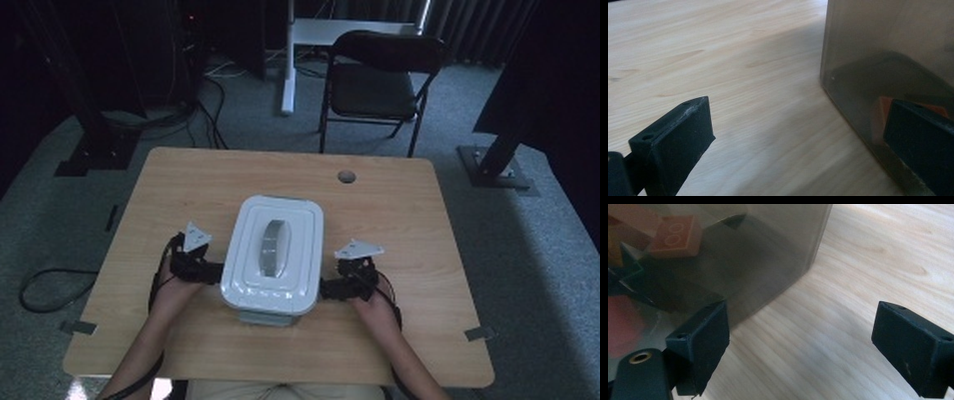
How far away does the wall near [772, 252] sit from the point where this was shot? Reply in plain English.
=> 9.9 cm, roughly.
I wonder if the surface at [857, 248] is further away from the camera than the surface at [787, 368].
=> yes
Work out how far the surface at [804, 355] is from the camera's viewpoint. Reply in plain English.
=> Close to 12.7 cm.
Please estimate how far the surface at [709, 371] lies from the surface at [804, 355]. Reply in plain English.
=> Somewhere around 7.0 cm.
